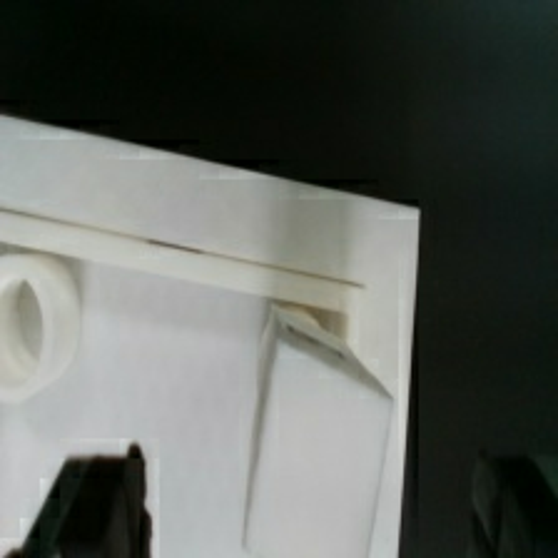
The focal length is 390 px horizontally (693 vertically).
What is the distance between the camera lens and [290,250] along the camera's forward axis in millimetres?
158

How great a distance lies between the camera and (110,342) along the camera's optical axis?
18.1cm

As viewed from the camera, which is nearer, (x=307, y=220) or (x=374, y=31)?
(x=307, y=220)

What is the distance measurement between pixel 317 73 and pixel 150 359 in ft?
0.353

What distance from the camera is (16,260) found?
15.8cm

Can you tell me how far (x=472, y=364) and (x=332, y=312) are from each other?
76mm

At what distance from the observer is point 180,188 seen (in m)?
0.156

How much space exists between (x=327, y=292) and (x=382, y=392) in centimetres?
6.2

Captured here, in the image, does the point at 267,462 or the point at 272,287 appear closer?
the point at 267,462

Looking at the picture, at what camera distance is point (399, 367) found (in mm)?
161

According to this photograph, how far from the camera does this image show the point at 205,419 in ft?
0.602

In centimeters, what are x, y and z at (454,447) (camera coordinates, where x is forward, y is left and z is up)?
(19.1, -8.3, -4.7)

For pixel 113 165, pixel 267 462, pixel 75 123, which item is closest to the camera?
pixel 267 462

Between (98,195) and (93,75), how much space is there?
43 millimetres

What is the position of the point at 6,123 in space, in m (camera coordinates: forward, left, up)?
(0.153, 0.108, 0.033)

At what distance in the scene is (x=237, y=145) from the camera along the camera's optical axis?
18.3 cm

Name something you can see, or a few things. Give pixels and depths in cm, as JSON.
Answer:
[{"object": "round socket", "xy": [31, 325], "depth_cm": 17.8}]

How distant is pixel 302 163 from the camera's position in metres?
0.185
